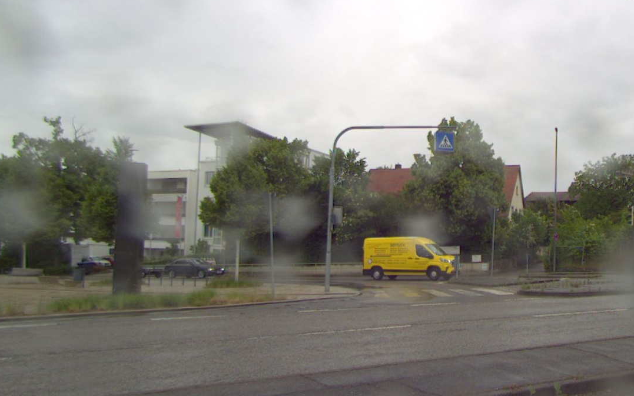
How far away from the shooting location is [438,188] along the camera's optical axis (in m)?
41.8

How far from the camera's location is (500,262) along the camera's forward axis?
4538 centimetres

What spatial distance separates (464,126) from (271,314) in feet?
114

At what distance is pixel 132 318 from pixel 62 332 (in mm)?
1693

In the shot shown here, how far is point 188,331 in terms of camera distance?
912cm

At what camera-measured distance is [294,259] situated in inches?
1986

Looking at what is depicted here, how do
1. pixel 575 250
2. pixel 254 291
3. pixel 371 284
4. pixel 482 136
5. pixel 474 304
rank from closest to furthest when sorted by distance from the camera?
pixel 474 304, pixel 254 291, pixel 371 284, pixel 575 250, pixel 482 136

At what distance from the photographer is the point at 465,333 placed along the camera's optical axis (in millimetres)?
8653

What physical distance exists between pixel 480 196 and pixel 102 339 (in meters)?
37.2

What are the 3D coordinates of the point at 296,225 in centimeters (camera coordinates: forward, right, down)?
(4970, -163, 227)

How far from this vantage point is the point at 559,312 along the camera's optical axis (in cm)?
1116

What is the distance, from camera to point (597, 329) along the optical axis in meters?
8.87

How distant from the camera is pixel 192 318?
10885mm

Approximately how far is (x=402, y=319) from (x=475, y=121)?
34837mm

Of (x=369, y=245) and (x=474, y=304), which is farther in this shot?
(x=369, y=245)

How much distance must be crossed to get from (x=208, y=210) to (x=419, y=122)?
10793 mm

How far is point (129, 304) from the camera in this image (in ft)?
43.9

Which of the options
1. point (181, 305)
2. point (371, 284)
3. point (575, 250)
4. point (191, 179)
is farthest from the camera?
point (191, 179)

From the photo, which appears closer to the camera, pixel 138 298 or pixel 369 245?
pixel 138 298

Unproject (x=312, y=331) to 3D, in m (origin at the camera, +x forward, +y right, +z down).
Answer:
(9.02, -0.06, 2.00)

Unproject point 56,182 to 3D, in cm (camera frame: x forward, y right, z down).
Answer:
(5913, -2419, -126)

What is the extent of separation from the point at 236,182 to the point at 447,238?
2273cm

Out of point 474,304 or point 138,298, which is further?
point 138,298
